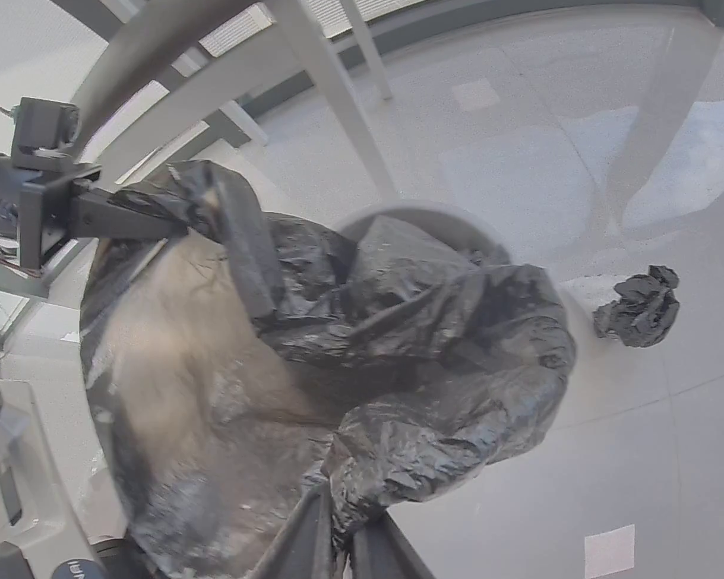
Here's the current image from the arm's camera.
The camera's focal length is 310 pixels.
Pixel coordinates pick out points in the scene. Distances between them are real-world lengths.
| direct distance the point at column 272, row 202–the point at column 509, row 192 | 17.0 inches |
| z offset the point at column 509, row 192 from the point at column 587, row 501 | 6.6 inches |
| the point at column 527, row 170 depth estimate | 18.1 inches |
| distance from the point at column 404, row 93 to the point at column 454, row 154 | 8.1 inches |
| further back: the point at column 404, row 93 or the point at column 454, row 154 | the point at column 404, row 93 |
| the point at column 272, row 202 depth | 23.5 inches |
